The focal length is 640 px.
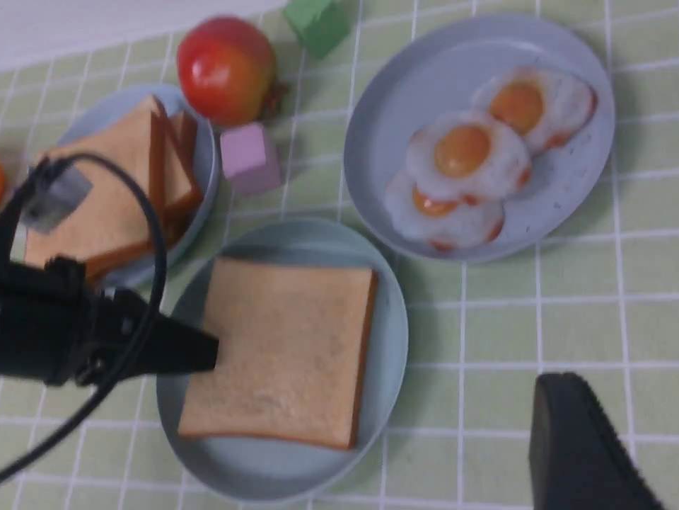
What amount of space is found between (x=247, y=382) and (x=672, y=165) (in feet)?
1.002

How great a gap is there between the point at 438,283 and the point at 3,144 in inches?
18.76

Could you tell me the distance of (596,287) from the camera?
380mm

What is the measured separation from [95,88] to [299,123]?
0.236 metres

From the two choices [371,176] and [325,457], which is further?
[371,176]

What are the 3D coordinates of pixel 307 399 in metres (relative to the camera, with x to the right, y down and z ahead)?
(-0.020, 0.092, 0.409)

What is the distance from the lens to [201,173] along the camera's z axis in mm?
529

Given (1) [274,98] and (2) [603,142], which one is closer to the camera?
(2) [603,142]

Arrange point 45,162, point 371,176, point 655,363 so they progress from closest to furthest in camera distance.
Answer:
point 655,363, point 45,162, point 371,176

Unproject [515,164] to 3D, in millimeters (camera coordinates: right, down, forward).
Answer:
(113, -58, 407)

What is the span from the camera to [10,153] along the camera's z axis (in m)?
0.647

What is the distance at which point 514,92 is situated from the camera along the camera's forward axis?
17.35 inches

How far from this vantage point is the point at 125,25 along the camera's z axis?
2.069 feet

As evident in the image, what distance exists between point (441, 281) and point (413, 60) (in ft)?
0.578

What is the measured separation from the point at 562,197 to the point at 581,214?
0.016 metres

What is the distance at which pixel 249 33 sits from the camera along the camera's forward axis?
0.488 metres

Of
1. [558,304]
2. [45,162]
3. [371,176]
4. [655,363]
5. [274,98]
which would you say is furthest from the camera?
[274,98]

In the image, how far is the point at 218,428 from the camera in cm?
42.6

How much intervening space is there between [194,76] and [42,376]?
0.778 feet

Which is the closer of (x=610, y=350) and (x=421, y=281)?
(x=610, y=350)

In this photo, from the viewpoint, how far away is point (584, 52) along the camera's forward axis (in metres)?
0.422

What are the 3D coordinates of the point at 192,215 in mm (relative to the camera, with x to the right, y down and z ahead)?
(-114, -30, 509)

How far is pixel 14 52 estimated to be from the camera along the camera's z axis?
68.4cm
